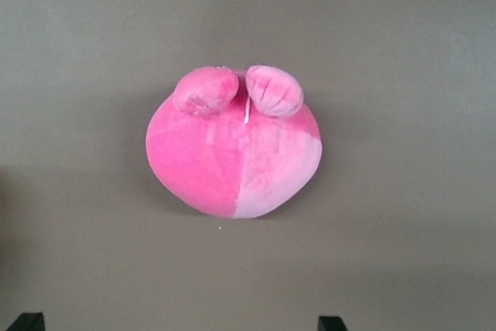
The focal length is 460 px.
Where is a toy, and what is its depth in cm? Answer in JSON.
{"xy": [233, 146], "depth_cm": 44.2}
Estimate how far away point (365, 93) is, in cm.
55.6
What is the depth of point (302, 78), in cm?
55.8
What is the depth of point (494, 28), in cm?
54.1
